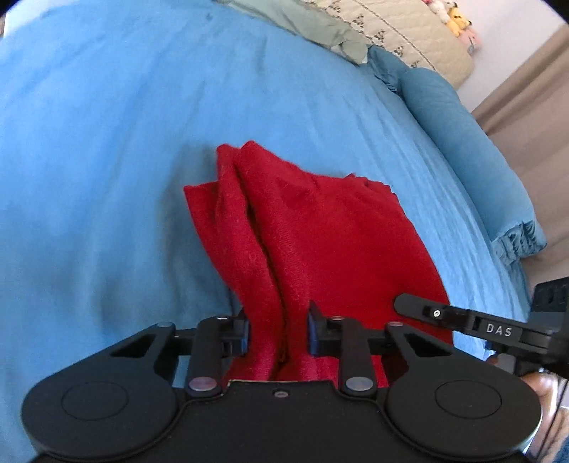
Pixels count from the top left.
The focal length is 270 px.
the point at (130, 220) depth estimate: 6 in
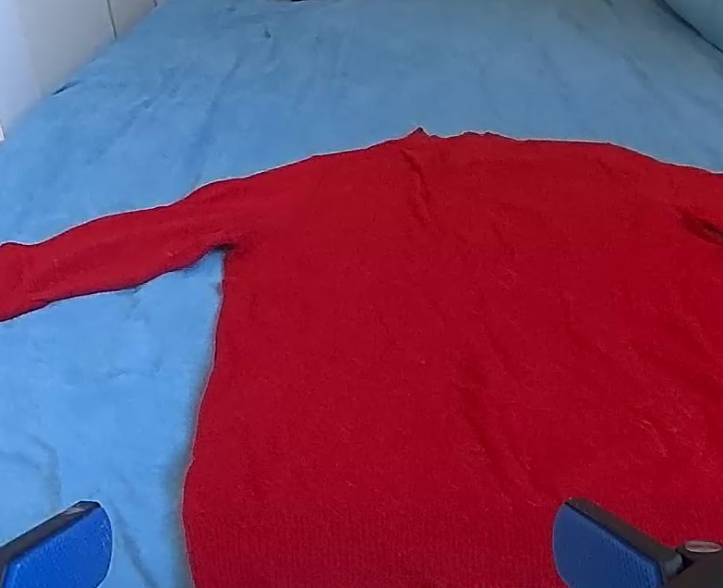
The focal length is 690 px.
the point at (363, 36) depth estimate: 44 in
